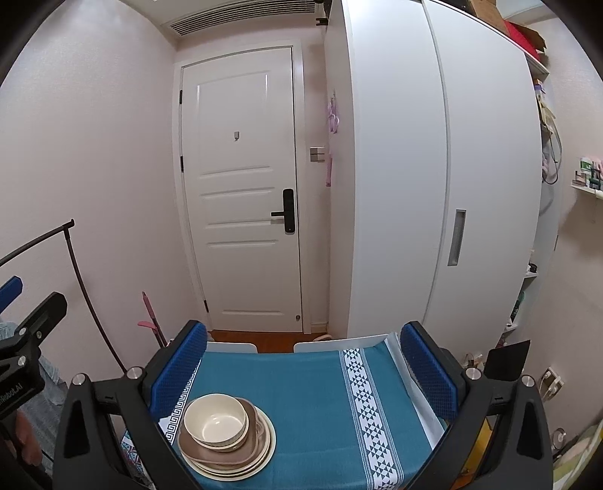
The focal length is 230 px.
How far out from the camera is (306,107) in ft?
3.715

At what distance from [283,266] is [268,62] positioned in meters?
1.289

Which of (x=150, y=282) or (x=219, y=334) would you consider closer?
(x=150, y=282)

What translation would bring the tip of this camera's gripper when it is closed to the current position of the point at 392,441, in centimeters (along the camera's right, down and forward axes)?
(16.2, 29.6, 16.5)

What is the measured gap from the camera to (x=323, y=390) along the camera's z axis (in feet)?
1.408

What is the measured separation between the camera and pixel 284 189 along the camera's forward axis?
4.232 ft

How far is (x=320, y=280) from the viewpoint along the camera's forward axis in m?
1.471

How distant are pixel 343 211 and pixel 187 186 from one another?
38.52 inches

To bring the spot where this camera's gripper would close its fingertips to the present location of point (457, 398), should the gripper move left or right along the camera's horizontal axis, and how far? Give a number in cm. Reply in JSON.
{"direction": "right", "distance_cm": 4.9}

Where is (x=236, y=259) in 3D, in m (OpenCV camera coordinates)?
(-0.403, 0.021, 1.401)

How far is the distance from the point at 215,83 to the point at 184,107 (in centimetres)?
24.5

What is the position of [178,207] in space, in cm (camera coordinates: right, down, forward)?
(-76.7, -30.5, 129.1)

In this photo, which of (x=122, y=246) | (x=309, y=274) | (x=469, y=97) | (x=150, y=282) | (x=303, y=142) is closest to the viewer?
(x=469, y=97)

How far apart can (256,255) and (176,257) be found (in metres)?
0.497

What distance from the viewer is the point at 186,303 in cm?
133.0

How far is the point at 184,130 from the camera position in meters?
1.154

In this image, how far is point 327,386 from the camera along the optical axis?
1.440ft

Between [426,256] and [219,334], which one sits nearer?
[426,256]

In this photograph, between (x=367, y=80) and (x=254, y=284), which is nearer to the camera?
(x=367, y=80)

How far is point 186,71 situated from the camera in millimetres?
1008

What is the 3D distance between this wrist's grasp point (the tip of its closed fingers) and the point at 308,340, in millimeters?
1483

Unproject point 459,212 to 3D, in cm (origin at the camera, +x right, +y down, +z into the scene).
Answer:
(55.2, -15.0, 66.6)

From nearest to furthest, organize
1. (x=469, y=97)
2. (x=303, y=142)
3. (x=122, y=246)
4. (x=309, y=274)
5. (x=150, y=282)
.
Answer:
(x=469, y=97) → (x=122, y=246) → (x=150, y=282) → (x=303, y=142) → (x=309, y=274)

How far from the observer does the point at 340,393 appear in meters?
0.418

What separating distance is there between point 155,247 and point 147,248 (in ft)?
0.204

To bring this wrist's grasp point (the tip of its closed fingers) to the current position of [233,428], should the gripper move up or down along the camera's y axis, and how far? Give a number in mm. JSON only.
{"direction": "down", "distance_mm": 277}

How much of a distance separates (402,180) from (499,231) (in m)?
0.489
